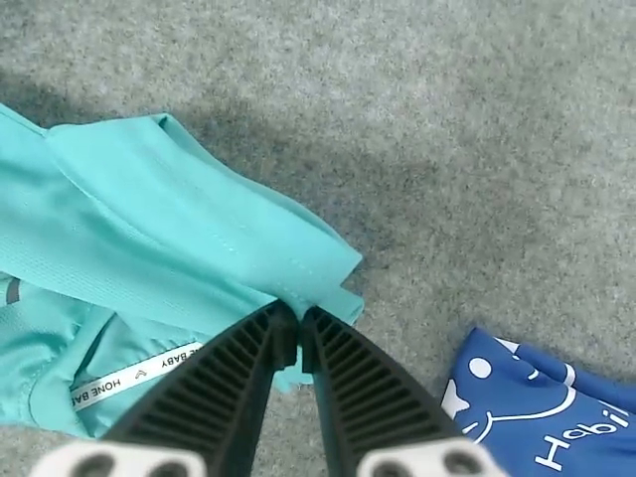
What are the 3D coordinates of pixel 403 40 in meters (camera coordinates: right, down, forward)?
(0.041, -0.106, 0.239)

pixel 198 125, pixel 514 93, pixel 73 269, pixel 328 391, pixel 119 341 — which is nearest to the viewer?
pixel 328 391

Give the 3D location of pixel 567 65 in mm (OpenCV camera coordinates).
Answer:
(138, -100, 258)

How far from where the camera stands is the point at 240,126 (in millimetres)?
226

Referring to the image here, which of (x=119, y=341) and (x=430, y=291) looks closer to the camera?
(x=119, y=341)

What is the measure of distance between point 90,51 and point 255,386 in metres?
0.189

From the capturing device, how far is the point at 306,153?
0.765 feet

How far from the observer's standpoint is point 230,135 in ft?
0.740

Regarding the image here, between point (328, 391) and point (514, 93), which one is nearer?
point (328, 391)

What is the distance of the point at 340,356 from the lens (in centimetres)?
10.9

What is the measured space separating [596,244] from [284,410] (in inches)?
8.10

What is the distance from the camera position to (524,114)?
25.5cm

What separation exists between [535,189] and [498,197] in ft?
0.077

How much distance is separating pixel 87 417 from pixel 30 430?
0.056 meters

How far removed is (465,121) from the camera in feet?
0.814

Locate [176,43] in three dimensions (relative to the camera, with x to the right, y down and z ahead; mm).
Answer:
(-73, -95, 218)

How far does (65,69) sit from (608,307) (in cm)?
32.3

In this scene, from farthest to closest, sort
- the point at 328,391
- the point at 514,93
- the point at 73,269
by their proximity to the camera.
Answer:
the point at 514,93 → the point at 73,269 → the point at 328,391

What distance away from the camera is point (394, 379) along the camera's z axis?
0.099 metres

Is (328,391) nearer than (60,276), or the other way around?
(328,391)

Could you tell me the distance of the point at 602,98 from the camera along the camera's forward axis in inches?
10.37

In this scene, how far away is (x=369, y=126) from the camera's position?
0.782 feet

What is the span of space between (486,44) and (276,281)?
187 millimetres
